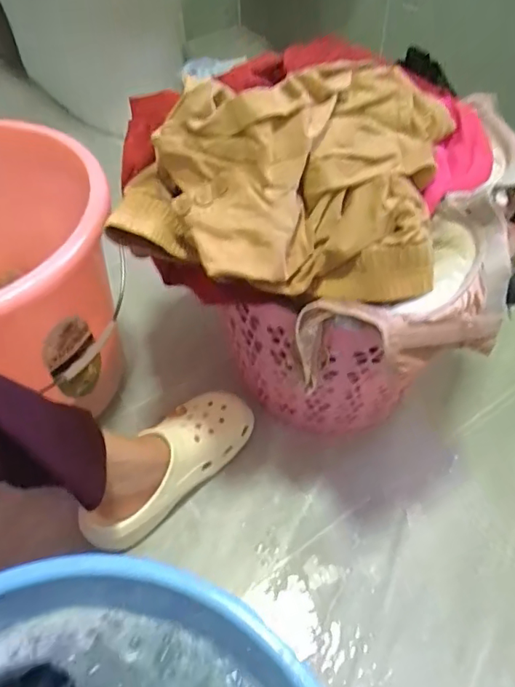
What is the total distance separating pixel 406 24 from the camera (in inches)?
41.52

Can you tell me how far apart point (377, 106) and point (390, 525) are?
0.475 meters

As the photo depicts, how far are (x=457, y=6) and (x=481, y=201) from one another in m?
0.780

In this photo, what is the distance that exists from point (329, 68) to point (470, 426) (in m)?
0.497

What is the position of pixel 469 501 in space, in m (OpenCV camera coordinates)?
(0.267, 0.200, 0.652)

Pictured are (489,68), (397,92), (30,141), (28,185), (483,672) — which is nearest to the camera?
(397,92)

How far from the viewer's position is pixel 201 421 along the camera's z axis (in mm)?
680

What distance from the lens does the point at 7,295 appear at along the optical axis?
0.461 m

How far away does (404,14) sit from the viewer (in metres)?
1.038

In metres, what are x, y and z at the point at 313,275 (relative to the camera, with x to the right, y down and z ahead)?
(0.051, -0.061, 0.465)

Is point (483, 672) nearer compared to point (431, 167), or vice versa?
point (431, 167)

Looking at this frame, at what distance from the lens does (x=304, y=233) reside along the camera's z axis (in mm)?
458

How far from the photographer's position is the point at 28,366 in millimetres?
537

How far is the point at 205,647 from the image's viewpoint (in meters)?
0.497

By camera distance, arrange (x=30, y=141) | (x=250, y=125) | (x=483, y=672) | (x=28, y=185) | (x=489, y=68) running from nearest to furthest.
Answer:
(x=250, y=125) → (x=483, y=672) → (x=30, y=141) → (x=28, y=185) → (x=489, y=68)

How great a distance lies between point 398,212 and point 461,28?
83.1 cm

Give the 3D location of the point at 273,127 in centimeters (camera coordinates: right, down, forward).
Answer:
(1.4, -18.4, 44.0)

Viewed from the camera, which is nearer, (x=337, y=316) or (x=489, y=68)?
(x=337, y=316)

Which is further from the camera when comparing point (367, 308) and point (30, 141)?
point (30, 141)

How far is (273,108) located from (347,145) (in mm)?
71

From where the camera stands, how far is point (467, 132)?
1.680 feet

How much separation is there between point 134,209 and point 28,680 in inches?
17.29

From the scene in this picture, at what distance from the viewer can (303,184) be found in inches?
17.81
